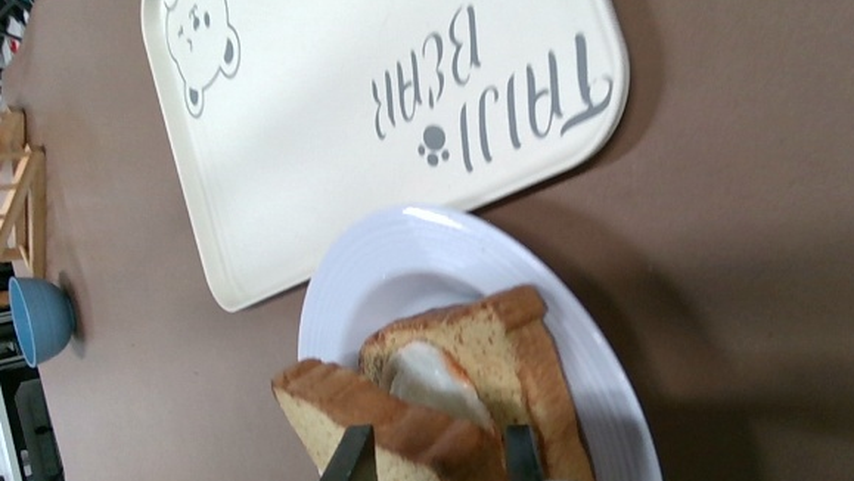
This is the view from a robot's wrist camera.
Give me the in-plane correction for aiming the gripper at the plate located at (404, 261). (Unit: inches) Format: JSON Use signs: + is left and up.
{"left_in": 0.8, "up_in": 1.6}
